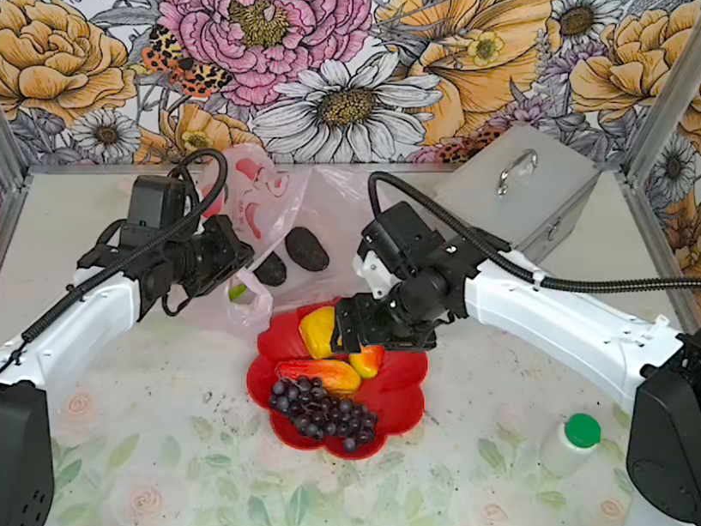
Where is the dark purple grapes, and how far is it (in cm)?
(314, 411), 87.3 cm
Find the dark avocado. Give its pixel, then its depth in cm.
(301, 244), 108.5 cm
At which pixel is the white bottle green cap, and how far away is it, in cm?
(565, 453), 81.9 cm
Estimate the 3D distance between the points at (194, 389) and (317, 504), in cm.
24.0
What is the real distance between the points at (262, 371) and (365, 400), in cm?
15.2
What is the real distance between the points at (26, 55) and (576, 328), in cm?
96.7
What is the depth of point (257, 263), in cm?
90.8
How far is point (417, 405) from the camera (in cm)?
88.6
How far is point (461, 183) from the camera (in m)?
0.999
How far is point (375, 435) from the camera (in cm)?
86.0
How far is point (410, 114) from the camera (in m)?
1.203
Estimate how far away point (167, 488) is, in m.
0.860
